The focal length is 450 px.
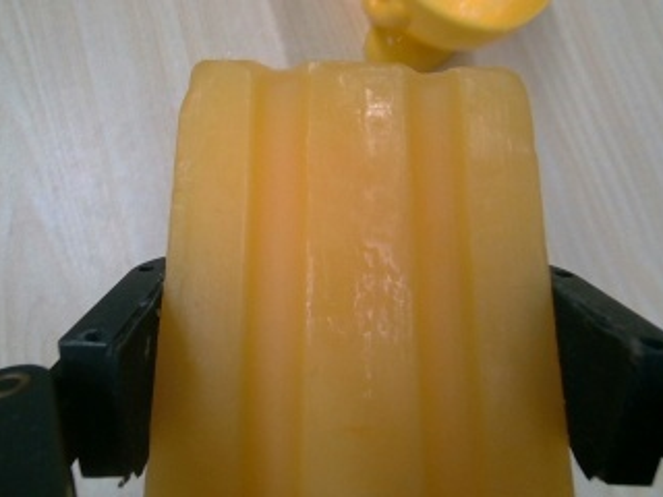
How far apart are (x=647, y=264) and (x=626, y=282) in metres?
0.01

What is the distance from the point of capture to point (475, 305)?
0.08m

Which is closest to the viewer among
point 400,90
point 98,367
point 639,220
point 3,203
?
point 98,367

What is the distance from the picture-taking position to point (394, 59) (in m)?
0.18

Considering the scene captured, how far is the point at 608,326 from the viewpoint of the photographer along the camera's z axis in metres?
0.07

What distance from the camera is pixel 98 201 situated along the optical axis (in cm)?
17.2

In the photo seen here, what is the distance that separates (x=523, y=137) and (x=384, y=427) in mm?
57

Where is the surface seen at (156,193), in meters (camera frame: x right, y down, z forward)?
(-0.070, -0.022, 0.175)

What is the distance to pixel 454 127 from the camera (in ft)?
0.28

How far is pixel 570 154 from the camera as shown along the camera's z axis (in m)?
0.20

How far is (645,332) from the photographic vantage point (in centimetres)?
6.7

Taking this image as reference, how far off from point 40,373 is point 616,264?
7.94 inches

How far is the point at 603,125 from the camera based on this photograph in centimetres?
20.1

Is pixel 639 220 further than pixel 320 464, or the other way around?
pixel 639 220

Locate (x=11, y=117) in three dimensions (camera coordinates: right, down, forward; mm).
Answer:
(-131, -54, 175)

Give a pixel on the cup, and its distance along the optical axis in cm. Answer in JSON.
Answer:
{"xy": [456, 21], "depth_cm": 13.9}

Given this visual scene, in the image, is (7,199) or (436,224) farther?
(7,199)

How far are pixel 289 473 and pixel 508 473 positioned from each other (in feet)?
0.11
